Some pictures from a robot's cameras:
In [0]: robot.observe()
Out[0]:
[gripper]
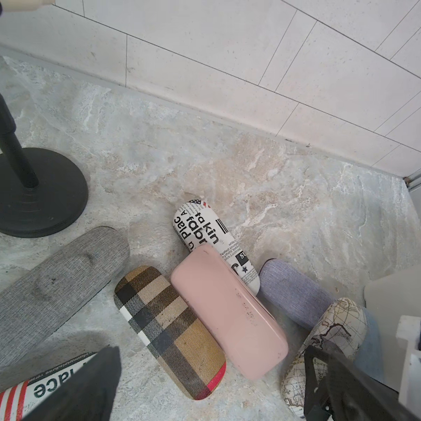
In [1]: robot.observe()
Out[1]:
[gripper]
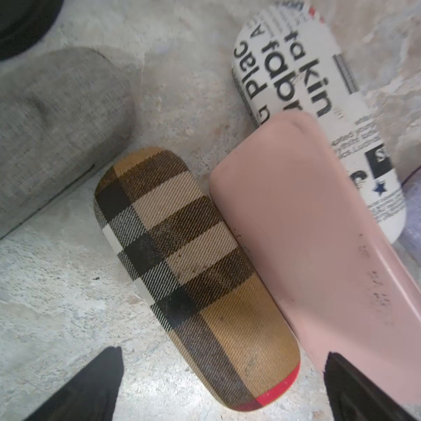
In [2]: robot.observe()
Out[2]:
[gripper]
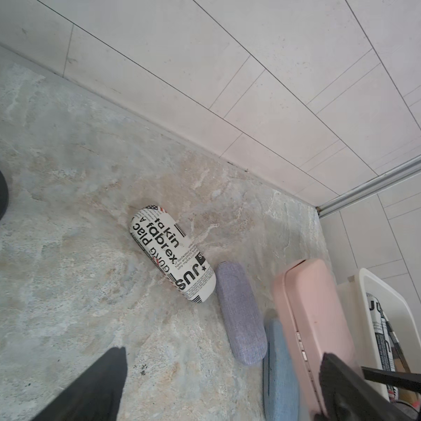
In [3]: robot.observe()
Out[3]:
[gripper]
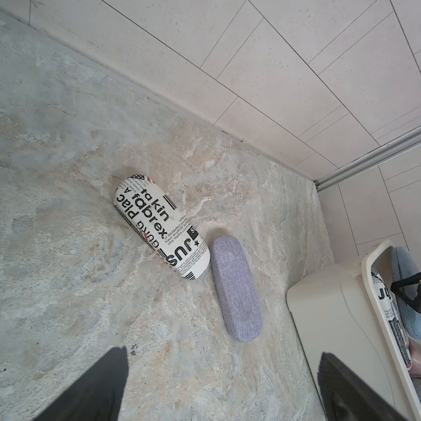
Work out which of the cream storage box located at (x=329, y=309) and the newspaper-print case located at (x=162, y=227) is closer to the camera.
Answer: the newspaper-print case
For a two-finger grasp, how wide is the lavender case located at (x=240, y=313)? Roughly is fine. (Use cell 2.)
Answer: 6 centimeters
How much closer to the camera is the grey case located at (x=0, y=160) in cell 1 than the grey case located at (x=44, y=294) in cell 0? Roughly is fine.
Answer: 11 centimeters
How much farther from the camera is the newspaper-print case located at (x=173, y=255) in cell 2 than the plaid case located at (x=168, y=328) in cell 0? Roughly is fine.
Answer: 7 centimeters
